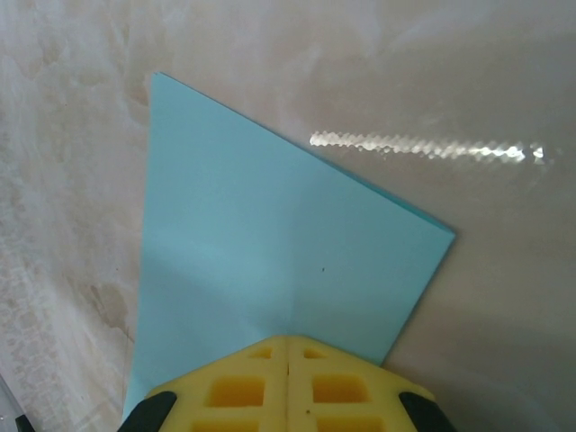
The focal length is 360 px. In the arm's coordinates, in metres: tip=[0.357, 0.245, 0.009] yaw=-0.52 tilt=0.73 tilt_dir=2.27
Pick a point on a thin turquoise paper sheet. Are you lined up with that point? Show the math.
Thin turquoise paper sheet: at (266, 243)
Where the gripper would land if it went straight down: (295, 350)
Offset right in the image: about -0.007 m
Offset up in the image: about 0.029 m
Image right, in the arm's axes = (cos(yaw), sin(yaw)) = (cos(-0.52), sin(-0.52)) = (0.868, -0.497)
Image up, in the arm's axes = (-sin(yaw), cos(yaw)) = (0.497, 0.868)
Move = offset right * image right + offset up * image up = -0.007 * (0.868, -0.497) + 0.029 * (0.497, 0.868) = (0.008, 0.029) m
Target = tip + move = (0.357, 0.245) + (0.008, 0.029) = (0.365, 0.274) m
Distance to move = sqrt(0.008^2 + 0.029^2) = 0.030 m
Lined up (within 0.02 m)? 0.030 >= 0.02, so no
